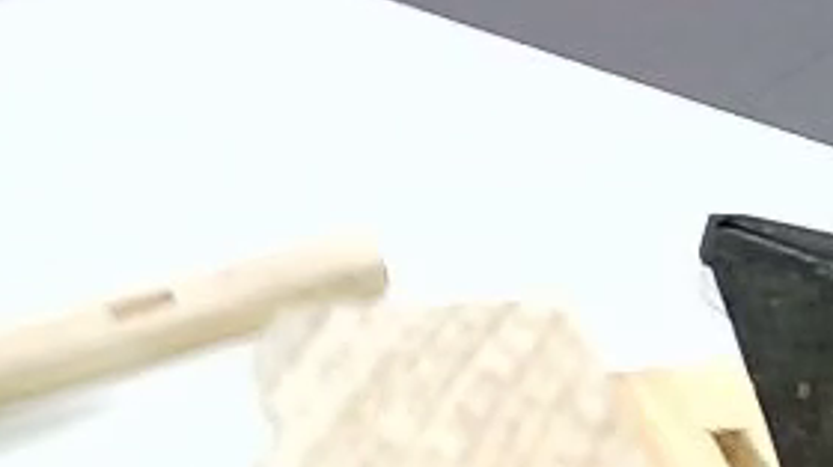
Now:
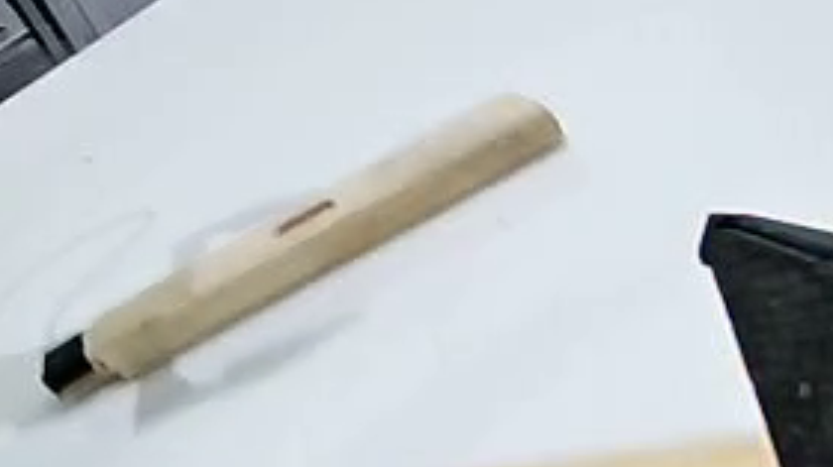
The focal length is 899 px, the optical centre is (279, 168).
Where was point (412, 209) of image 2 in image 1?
[243, 319]
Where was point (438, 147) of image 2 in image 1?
[277, 265]
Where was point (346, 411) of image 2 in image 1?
out of view
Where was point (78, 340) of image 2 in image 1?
out of view
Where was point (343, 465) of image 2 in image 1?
out of view
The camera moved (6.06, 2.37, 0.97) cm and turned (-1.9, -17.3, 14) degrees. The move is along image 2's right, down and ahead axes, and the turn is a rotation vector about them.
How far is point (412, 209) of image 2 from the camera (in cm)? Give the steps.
Same point in image 1: (243, 319)
Lens distortion: small
Corrected for the turn = (243, 319) rotated by (1.9, 17.3, -14) degrees = (553, 264)
Parallax in x = 553 - 412 = 141 px
Pixels from centre = 553 - 279 = 274 px
Depth = (focal length * move right - pixels from centre * move ahead) / parallax = (899 * 6.06 - 274 * 0.97) / 141 = (5447.94 - 265.78) / 141 = 5182.16 / 141 = 36.8 cm
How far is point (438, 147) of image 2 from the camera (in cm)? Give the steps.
Same point in image 1: (277, 265)
Lens distortion: small
Corrected for the turn = (277, 265) rotated by (1.9, 17.3, -14) degrees = (575, 202)
Parallax in x = 575 - 438 = 137 px
Pixels from centre = 575 - 279 = 296 px
Depth = (focal length * move right - pixels from centre * move ahead) / parallax = (899 * 6.06 - 296 * 0.97) / 137 = (5447.94 - 287.12) / 137 = 5160.82 / 137 = 37.7 cm
